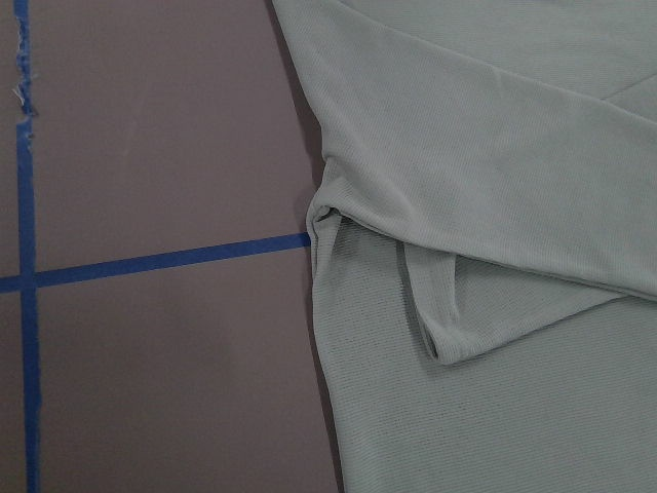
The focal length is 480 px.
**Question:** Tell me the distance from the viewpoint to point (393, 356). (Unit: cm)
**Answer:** Estimated at 31.1 centimeters.

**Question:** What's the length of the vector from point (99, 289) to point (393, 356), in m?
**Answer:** Roughly 0.194 meters.

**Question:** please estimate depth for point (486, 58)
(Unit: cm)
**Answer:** 38.5 centimeters, roughly.

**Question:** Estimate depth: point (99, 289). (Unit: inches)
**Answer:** Roughly 12.0 inches from the viewpoint.

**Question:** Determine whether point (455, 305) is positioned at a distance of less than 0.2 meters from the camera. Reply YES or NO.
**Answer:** NO

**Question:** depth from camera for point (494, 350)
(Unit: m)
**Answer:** Around 0.320 meters.

